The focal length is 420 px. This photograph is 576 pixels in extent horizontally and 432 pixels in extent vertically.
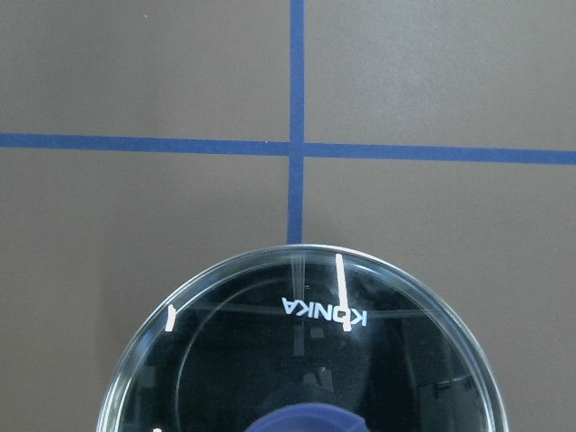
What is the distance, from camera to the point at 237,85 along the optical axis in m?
0.296

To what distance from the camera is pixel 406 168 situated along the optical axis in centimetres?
29.0

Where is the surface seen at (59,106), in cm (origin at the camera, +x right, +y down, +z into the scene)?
(-16.0, -7.8, 29.2)

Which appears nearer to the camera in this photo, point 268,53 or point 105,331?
point 105,331

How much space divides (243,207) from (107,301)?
0.354 ft

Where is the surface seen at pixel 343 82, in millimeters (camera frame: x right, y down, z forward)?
(39, -97, 298)

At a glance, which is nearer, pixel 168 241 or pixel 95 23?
pixel 168 241

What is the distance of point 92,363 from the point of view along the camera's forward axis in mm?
268

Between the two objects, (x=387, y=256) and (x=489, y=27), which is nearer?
(x=387, y=256)

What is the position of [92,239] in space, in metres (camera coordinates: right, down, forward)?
(-0.131, 0.015, 0.280)

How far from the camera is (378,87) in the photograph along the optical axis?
11.74 inches

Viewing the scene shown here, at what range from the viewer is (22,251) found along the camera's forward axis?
0.278 metres

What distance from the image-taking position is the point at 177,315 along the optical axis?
23.4cm

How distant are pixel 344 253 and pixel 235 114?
12.8 centimetres

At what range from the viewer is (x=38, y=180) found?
11.21 inches

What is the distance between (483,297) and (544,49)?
0.616 feet

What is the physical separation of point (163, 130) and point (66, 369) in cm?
17.0

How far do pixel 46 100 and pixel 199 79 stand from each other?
0.355ft

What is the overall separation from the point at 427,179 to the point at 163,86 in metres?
0.197

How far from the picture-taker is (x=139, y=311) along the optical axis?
27.3 centimetres

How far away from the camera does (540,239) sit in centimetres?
28.5
